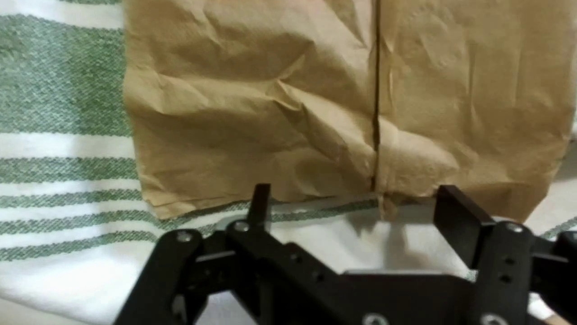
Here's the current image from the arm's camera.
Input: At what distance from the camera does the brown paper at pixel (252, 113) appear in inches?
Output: 6.1
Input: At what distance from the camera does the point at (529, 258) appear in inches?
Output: 3.7
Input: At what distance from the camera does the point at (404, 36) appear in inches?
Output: 5.9
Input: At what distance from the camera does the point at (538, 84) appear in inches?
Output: 5.8
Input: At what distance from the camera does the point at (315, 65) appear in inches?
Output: 5.9
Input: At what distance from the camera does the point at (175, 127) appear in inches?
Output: 6.2
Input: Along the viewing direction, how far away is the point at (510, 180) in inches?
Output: 6.4
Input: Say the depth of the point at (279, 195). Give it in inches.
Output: 7.0
